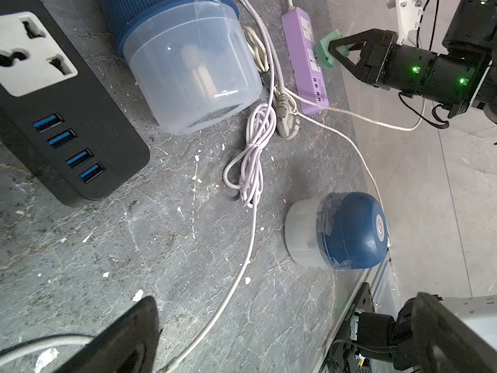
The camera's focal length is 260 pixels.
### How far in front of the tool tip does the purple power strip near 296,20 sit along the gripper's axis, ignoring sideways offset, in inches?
Roughly 16.2 inches ahead of the tips.

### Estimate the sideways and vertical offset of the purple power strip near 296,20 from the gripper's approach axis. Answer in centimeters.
The gripper should go 1.7 centimeters to the right and 9.7 centimeters up.

